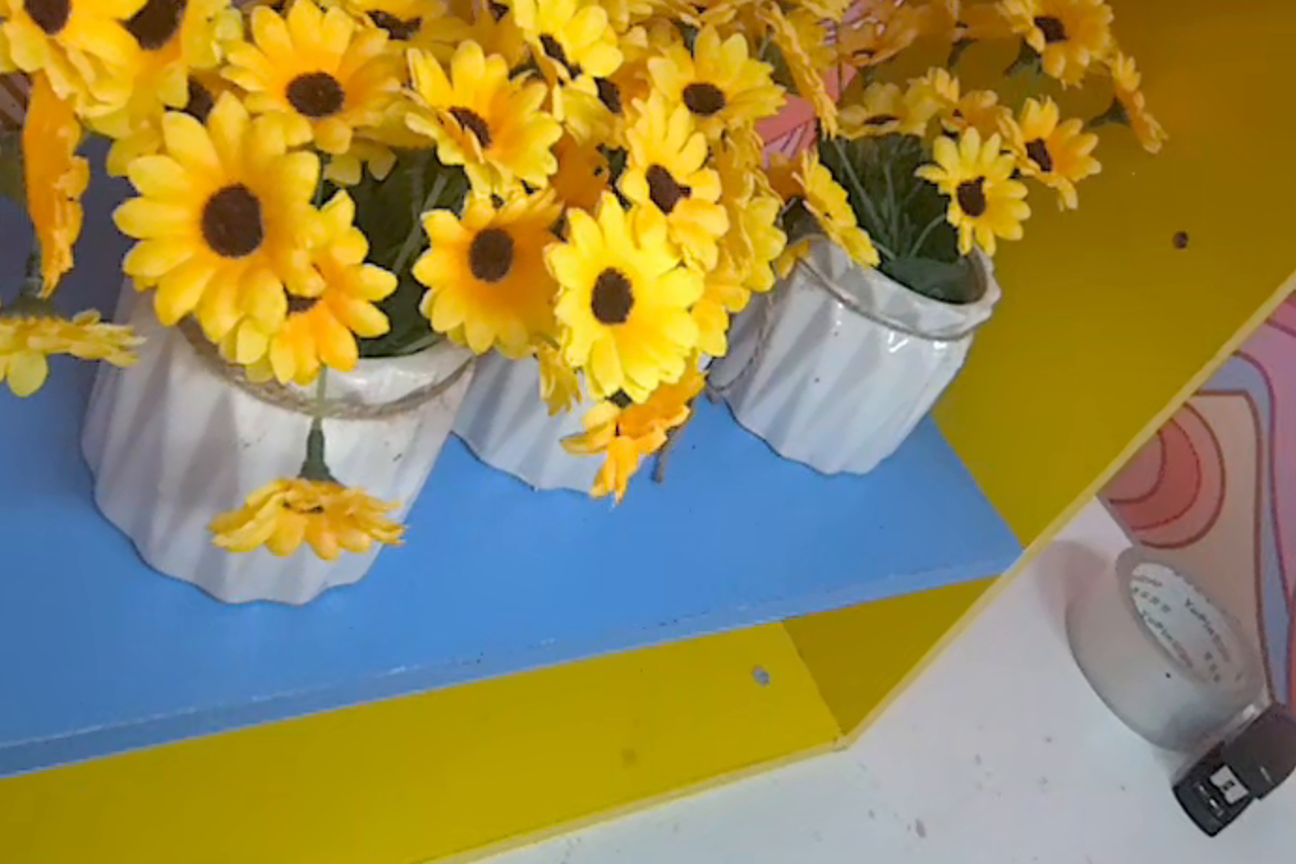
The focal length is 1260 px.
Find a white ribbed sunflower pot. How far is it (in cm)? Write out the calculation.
Location: (185, 432)
Edges: (84, 429), (423, 485)
Size in pixels = √((423 − 84)² + (485 − 429)²) = 344 px
Real size ≈ 8.5 cm
Distance = focal length × real size / size in pixels = 1260 × 8.5 / 344 = 31.1 cm
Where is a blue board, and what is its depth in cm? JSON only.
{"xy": [23, 652], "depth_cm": 28.9}
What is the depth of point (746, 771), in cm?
53.6
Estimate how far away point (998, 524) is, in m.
0.51
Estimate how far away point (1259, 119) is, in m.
0.43
